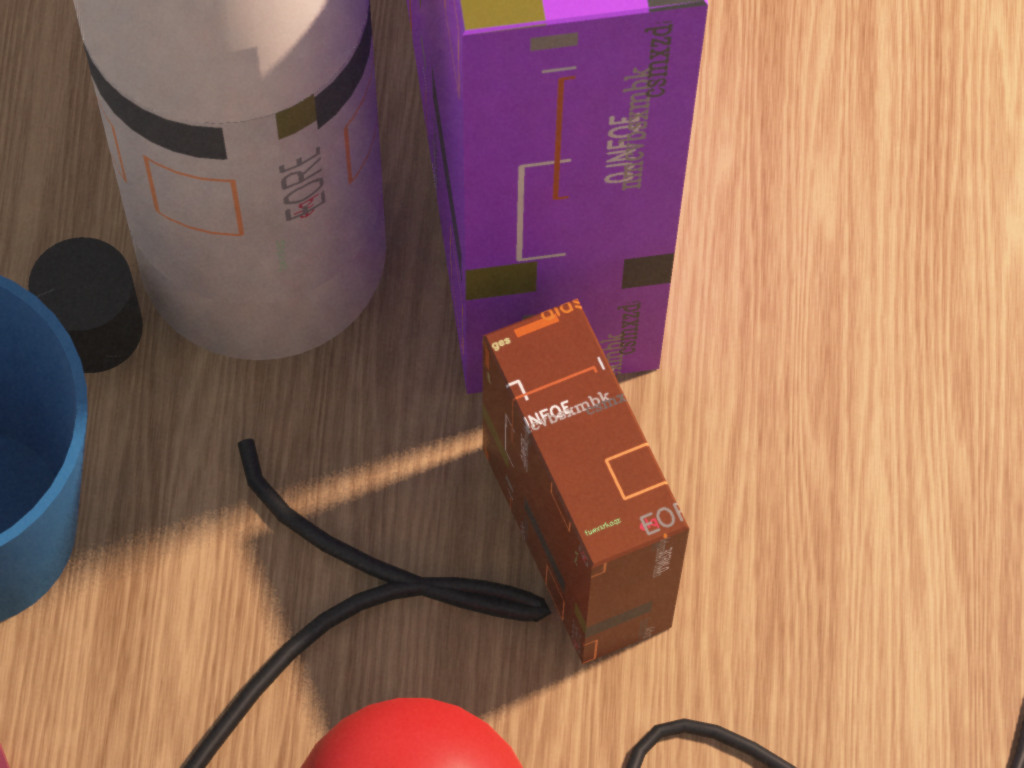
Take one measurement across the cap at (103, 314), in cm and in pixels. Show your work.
Real size ≈ 4.1 cm
Opposite edges: (56, 244), (130, 354)
Size in pixels = √((130 − 56)² + (354 − 244)²) = 133 px
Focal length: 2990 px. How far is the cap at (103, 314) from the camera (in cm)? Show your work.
Distance from the camera = focal length × real size ÷ size in pixels = 2990 × 4.1 ÷ 133 = 92.2 cm
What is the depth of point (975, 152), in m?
0.93
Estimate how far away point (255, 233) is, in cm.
82.2
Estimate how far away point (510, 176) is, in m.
0.77
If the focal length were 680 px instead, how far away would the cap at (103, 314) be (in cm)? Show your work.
Distance from the camera = focal length × real size ÷ size in pixels = 680 × 4.1 ÷ 133 = 21.0 cm
